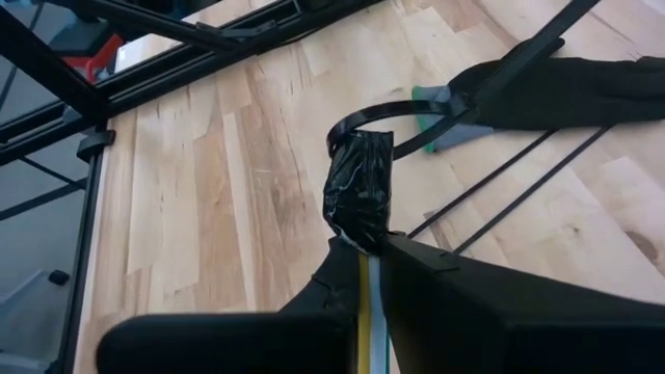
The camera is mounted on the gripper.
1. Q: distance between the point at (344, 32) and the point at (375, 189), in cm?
41.9 cm.
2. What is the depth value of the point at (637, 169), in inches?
10.8 in.
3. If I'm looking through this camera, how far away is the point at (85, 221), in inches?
16.2 in.
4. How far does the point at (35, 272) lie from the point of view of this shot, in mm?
1511 mm.
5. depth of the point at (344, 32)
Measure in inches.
18.1 in.
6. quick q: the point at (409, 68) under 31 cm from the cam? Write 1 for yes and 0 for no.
0
